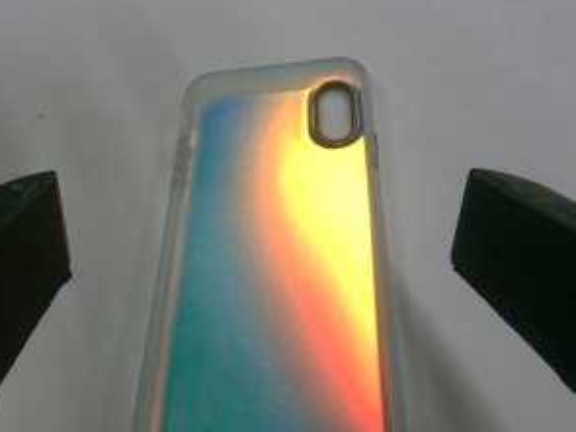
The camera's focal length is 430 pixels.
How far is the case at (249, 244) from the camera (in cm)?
15.1
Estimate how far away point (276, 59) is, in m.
0.192
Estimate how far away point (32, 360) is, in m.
0.146
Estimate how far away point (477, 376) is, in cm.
11.7
